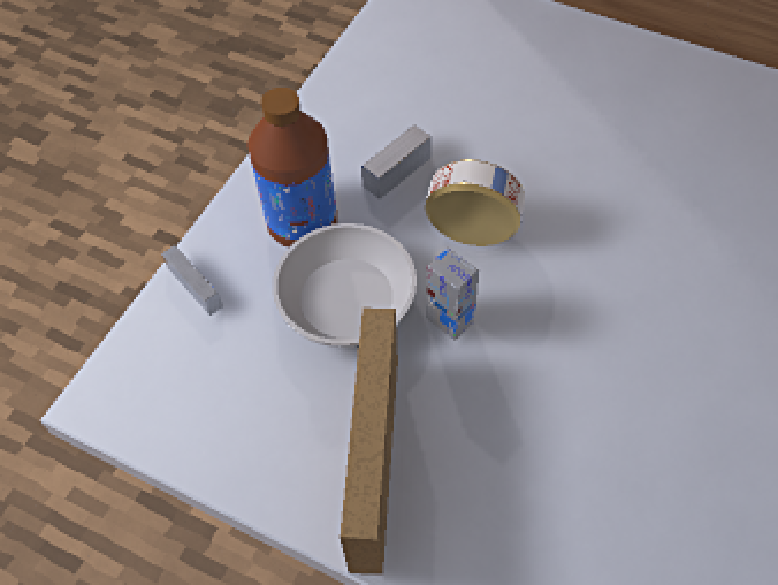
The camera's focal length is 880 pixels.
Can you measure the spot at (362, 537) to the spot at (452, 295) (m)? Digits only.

0.21

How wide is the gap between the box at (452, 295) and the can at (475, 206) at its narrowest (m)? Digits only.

0.06

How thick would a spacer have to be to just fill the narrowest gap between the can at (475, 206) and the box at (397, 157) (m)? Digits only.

0.05

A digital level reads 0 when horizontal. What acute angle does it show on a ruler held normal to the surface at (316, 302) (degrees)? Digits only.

90

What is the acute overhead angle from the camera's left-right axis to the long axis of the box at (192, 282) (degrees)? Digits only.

49

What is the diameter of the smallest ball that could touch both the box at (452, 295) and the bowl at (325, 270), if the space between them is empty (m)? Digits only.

0.01

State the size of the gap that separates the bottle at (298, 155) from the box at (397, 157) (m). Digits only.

0.03

